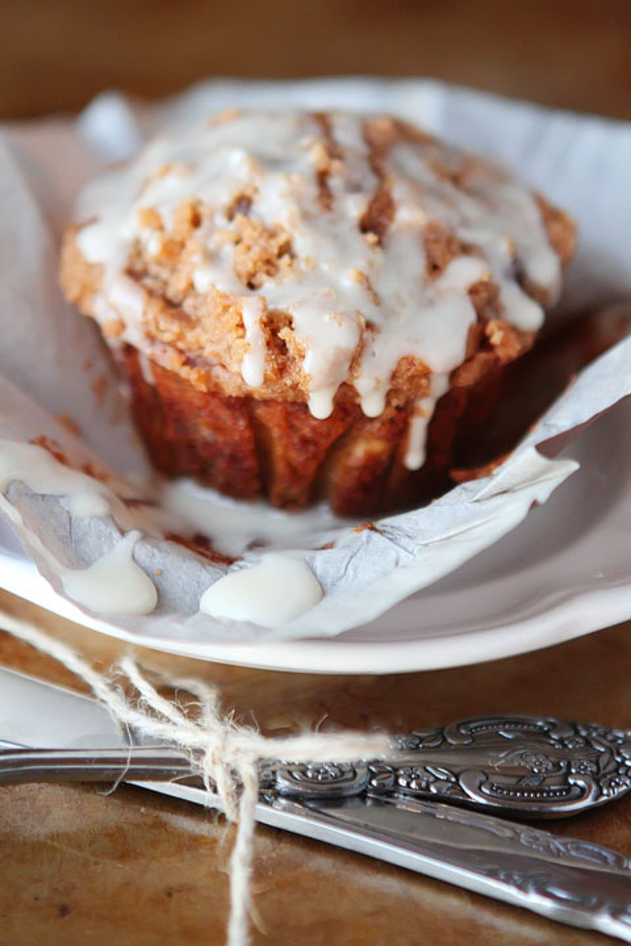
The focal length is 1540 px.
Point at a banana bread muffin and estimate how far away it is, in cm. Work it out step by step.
Position in the image: (310, 301)
Edges: (66, 293), (547, 305)
Span in pixels = √((547 − 66)² + (305 − 293)²) = 481 px
Real span ≈ 8.0 cm
Distance = focal length × real span / span in pixels = 1540 × 8.0 / 481 = 25.6 cm
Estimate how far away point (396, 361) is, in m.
0.243
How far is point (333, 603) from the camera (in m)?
0.219
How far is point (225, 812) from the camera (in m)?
0.215
